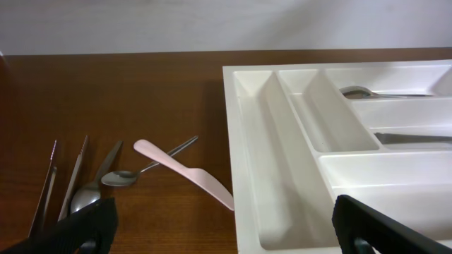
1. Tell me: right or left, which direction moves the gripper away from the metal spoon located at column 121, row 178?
right
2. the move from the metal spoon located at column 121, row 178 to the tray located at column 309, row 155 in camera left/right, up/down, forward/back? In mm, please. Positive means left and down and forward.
(-223, -31, -19)
